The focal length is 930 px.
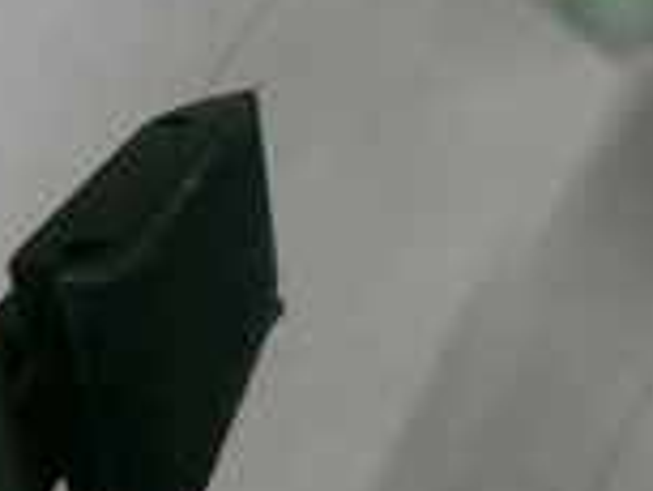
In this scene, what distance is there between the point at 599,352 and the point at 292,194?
0.194 ft

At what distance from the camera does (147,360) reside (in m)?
0.083

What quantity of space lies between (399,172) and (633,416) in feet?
0.185

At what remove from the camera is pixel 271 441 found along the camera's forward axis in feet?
0.492

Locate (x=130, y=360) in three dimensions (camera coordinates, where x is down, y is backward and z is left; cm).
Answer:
(1.0, -8.1, 1.6)

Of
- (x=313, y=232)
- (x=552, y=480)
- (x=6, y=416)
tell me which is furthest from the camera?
(x=313, y=232)

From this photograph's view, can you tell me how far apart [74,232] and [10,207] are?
9.9 cm

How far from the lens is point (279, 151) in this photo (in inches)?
6.56

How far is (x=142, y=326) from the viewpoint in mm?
81

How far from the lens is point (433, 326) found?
14.9cm

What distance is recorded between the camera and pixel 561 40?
0.157 m

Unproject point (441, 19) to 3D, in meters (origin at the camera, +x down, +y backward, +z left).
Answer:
(-0.040, -0.165, -0.021)

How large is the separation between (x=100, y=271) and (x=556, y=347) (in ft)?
0.273

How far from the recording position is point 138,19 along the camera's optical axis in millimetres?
184

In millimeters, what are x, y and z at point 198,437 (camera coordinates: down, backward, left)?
(19, -93, 12)

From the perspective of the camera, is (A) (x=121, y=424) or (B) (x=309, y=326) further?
(B) (x=309, y=326)

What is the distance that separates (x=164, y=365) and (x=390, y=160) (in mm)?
82

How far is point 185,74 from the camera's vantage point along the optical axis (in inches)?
6.98

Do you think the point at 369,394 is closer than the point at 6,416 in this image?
No

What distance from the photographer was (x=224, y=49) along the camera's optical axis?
177mm

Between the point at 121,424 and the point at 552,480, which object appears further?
the point at 552,480

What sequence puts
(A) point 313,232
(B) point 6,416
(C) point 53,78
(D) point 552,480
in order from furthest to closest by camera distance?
(C) point 53,78 > (A) point 313,232 > (D) point 552,480 > (B) point 6,416

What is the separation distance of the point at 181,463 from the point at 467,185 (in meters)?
0.081
